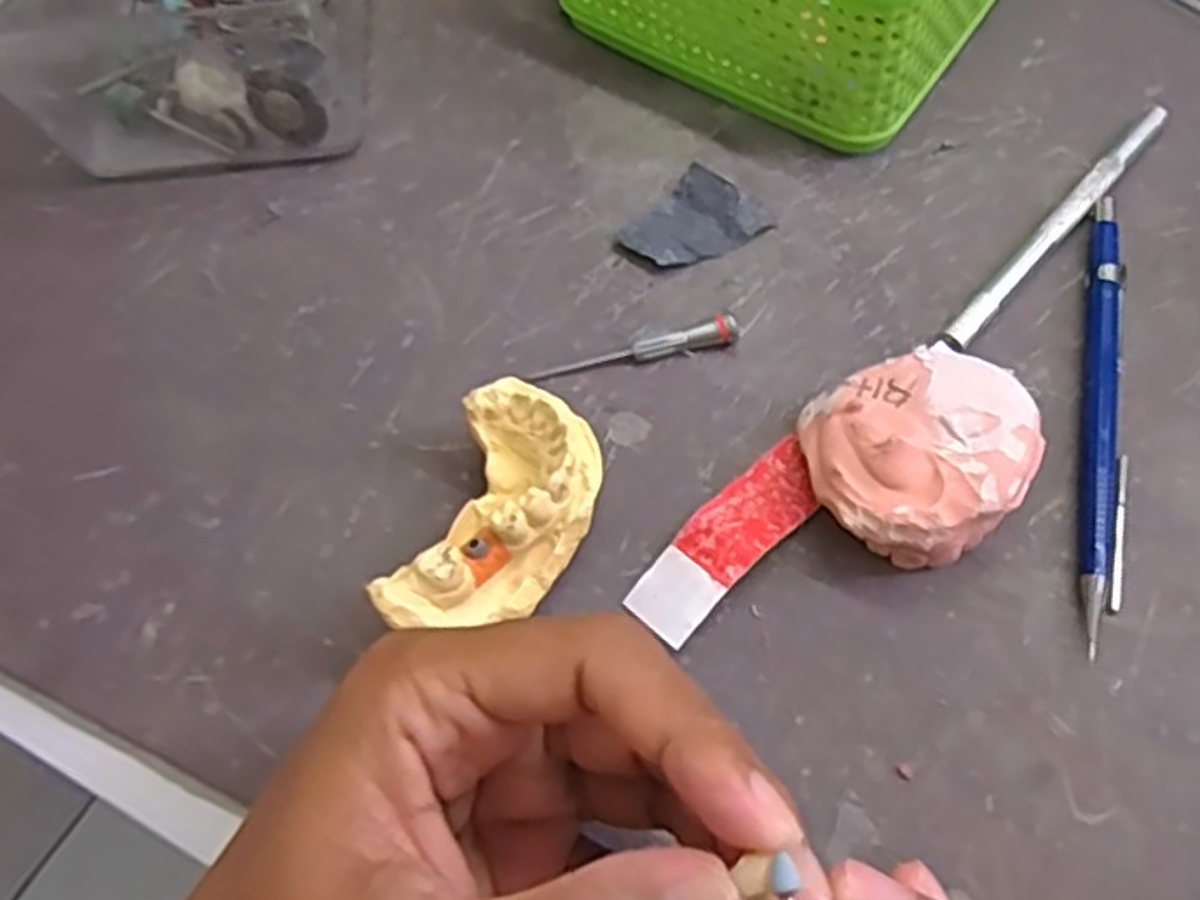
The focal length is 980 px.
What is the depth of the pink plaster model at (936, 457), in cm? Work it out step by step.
Opposite edges: (833, 517), (1020, 381)
Real size parallel to the image plane ≈ 5.8 cm
Apparent size = sqrt((1020 - 833)^2 + (517 - 381)^2) = 231 px
Distance from the camera = focal length * real size / apparent size = 980 * 5.8 / 231 = 24.6 cm
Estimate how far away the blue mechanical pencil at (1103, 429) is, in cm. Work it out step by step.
Opposite edges: (1100, 199), (1094, 659)
Real size parallel to the image plane ≈ 12.5 cm
Apparent size = sqrt((1100 - 1094)^2 + (659 - 199)^2) = 460 px
Distance from the camera = focal length * real size / apparent size = 980 * 12.5 / 460 = 26.6 cm
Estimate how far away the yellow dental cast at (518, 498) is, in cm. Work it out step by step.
Opposite edges: (526, 382), (398, 630)
Real size parallel to the image plane ≈ 6.8 cm
Apparent size = sqrt((526 - 398)^2 + (630 - 382)^2) = 279 px
Distance from the camera = focal length * real size / apparent size = 980 * 6.8 / 279 = 23.9 cm
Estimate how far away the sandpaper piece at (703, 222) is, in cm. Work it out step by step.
Opposite edges: (653, 268), (739, 188)
Real size parallel to the image plane ≈ 3.5 cm
Apparent size = sqrt((739 - 653)^2 + (268 - 188)^2) = 117 px
Distance from the camera = focal length * real size / apparent size = 980 * 3.5 / 117 = 29.3 cm
